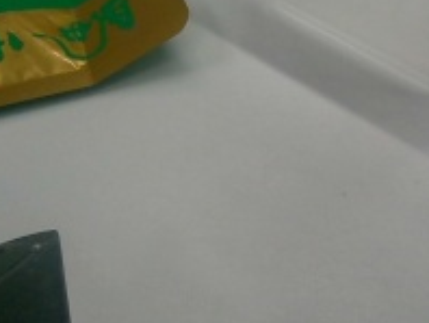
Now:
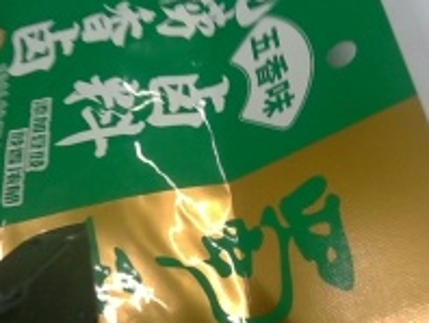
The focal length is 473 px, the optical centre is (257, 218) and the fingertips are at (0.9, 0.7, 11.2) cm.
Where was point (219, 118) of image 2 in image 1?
out of view
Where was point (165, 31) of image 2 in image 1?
out of view
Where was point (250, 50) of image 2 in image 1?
out of view
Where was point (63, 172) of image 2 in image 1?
out of view
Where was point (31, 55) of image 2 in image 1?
out of view
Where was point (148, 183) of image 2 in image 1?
[26, 6]
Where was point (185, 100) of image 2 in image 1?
out of view
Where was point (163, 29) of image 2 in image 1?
out of view
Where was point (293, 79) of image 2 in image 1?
out of view
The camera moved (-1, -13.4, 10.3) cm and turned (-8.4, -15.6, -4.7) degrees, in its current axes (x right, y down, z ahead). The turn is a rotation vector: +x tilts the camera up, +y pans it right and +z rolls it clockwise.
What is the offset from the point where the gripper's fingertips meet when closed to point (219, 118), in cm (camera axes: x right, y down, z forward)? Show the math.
Match in image 1: out of view, so can't triangulate
Depth ≈ 13.6 cm
Right of the camera = (x - centre x) × depth / focal length = (219 - 257) × 13.6 / 473 = -1.1 cm
Down from the camera = (y - centre y) × depth / focal length = (118 - 218) × 13.6 / 473 = -2.9 cm
From the fingertips = (right, down, depth) - fingertips = (-1.1, -2.9, 13.6) - (0.9, 0.7, 11.2) = (-2.0, -3.6, 2.4) cm
If I closed now, would that point be between the fingertips? no
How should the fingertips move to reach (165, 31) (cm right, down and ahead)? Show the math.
Match in image 1: out of view, so can't triangulate
Depth ≈ 15.2 cm
Right of the camera = (x - centre x) × depth / focal length = (165 - 257) × 15.2 / 473 = -3.0 cm
Down from the camera = (y - centre y) × depth / focal length = (31 - 218) × 15.2 / 473 = -6.0 cm
From the fingertips = (right, down, depth) - fingertips = (-3.0, -6.0, 15.2) - (0.9, 0.7, 11.2) = (-3.9, -6.7, 4.0) cm
If I closed now, would that point be between the fingertips? no
